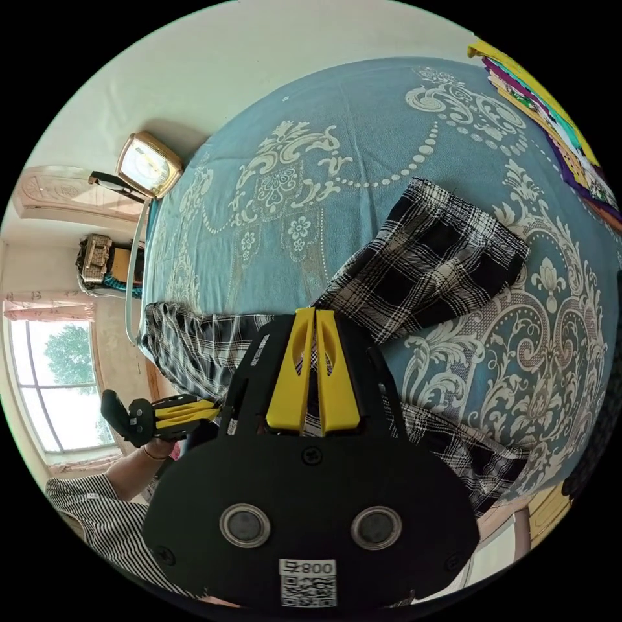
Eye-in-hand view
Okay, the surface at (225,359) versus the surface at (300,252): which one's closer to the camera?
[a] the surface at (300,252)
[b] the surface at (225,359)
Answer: a
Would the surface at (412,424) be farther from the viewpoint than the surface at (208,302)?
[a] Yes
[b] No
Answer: b
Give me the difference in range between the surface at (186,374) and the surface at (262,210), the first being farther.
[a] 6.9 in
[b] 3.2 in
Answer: a
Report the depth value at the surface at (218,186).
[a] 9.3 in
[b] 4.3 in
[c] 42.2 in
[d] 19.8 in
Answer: d
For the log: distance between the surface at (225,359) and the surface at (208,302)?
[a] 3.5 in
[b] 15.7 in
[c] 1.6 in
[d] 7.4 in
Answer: d
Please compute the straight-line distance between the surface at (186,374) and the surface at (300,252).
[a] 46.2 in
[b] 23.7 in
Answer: b
